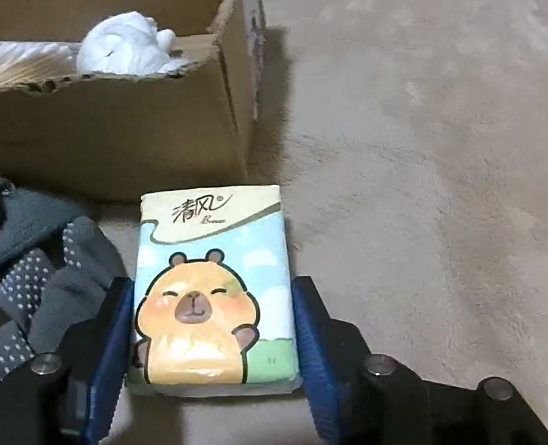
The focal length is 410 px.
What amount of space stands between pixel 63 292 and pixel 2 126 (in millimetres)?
61

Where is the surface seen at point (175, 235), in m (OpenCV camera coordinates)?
(-0.029, 0.004, 0.118)

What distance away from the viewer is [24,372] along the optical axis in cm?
6.9

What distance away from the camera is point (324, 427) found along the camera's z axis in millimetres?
79

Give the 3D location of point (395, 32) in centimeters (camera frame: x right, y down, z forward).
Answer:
(6.8, -9.8, 19.6)

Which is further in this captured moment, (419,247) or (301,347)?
(419,247)

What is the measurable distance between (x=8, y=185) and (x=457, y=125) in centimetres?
18.5

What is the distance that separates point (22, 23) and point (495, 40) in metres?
0.28

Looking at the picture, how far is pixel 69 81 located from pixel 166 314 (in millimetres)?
69

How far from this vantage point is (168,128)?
0.379 ft

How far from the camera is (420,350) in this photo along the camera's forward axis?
0.12 metres

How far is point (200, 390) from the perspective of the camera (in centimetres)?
10.1

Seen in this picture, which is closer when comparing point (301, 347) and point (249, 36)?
point (301, 347)

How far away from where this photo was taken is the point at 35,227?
12.7 cm

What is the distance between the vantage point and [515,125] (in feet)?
0.51

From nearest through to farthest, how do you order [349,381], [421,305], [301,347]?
[349,381], [301,347], [421,305]

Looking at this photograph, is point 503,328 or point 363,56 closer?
point 503,328

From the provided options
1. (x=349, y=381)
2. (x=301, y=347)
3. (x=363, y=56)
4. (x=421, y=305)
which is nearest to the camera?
(x=349, y=381)

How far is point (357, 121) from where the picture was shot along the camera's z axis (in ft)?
0.55

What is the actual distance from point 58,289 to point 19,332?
0.02 meters

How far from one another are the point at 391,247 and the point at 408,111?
6.6cm

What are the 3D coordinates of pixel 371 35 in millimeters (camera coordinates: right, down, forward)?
(54, -96, 196)

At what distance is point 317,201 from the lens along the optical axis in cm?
14.9
